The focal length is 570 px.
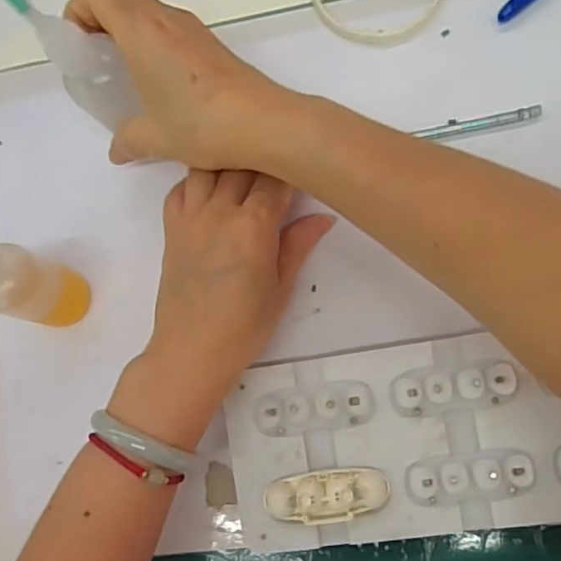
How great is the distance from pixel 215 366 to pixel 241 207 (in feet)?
0.261

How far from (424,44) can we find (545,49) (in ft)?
0.219

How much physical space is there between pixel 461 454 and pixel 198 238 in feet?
0.570

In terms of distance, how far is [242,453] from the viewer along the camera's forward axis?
11.74 inches

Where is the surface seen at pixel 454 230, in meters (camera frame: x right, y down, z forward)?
(0.066, -0.017, 0.224)

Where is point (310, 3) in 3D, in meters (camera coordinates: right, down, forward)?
(0.017, -0.161, 0.365)

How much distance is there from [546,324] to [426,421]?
0.369ft

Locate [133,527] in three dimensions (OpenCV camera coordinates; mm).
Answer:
(-66, 111, 236)

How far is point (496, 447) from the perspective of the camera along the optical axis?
0.285 meters

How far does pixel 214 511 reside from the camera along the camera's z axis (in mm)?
312

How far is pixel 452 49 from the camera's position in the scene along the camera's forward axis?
1.156ft

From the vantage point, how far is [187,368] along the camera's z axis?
0.258 metres

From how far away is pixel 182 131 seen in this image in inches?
11.08

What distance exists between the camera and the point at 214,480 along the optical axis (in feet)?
1.037

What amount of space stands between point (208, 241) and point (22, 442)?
0.188 m

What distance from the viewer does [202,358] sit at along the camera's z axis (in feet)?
0.849

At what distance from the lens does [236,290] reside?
26.8cm
